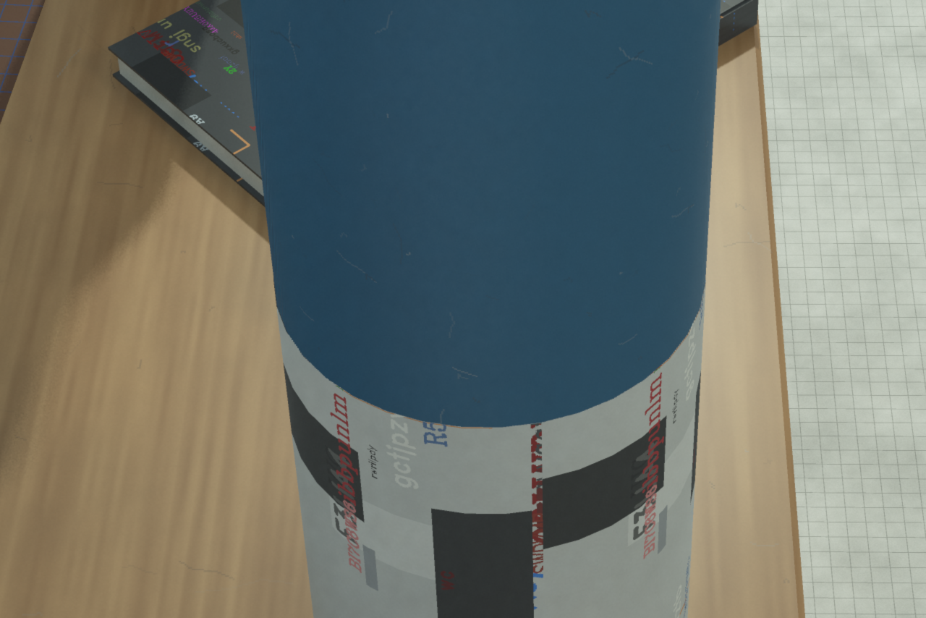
**Question:** the surface at [887, 31] further from lens than the surface at [386, 506]
(yes/no)
**Answer:** Yes

**Question:** Quick one: depth of the surface at [409, 505]?
**Answer:** 49.5 centimetres

**Question:** Guess how far the surface at [604, 173] is from the lens.
**Answer:** 43.5 centimetres

**Question:** How far does the camera sit from the surface at [621, 315]?
**Answer:** 46.3 centimetres

**Question:** Say the depth of the surface at [621, 408].
**Answer:** 48.1 centimetres

**Question:** Range to the surface at [326, 535]?
**Answer:** 52.5 centimetres

